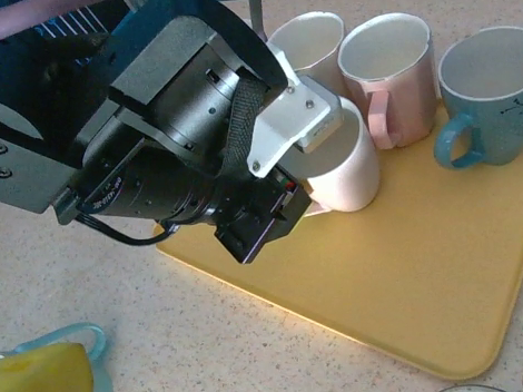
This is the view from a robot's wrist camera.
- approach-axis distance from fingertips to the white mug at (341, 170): 26.1 cm.
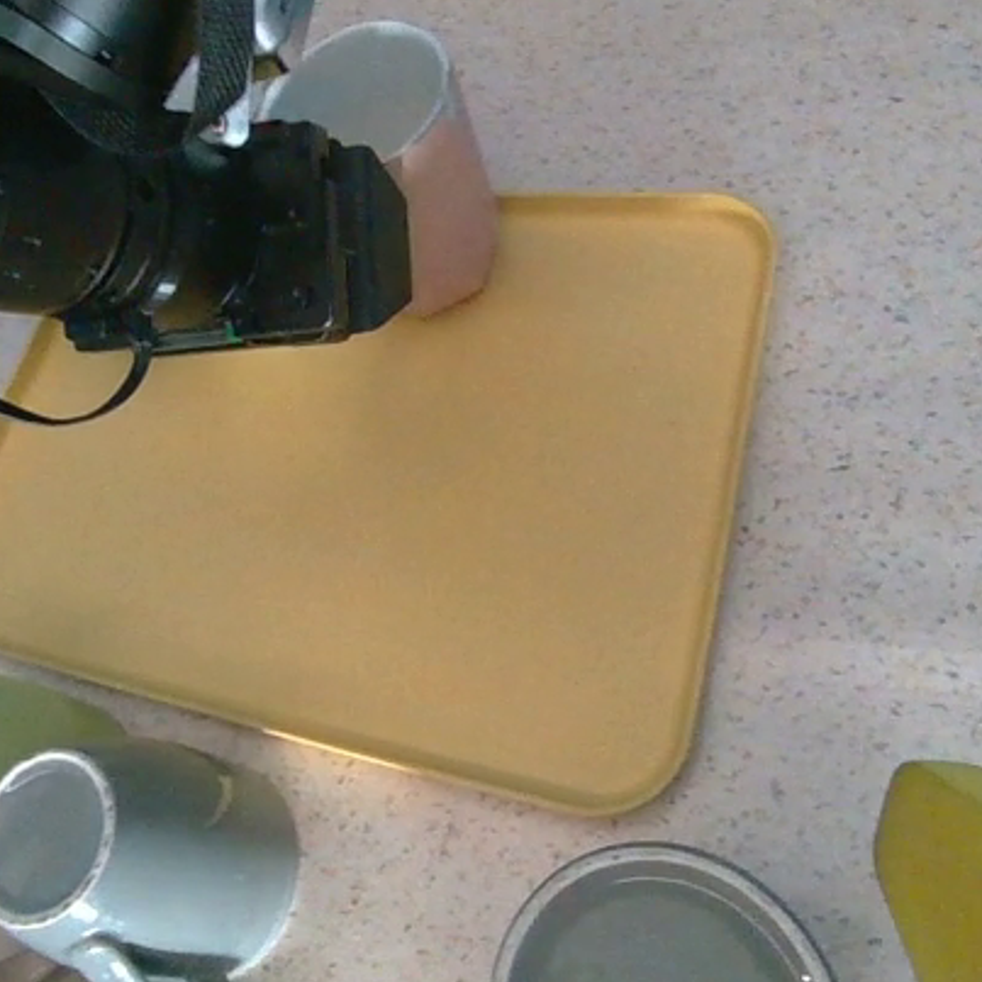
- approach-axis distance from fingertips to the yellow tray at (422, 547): 27.3 cm.
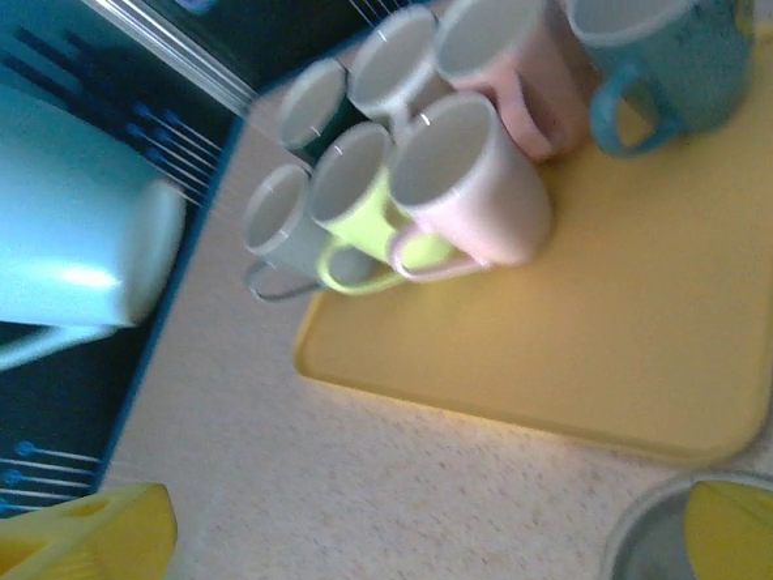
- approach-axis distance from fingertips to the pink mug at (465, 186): 21.8 cm.
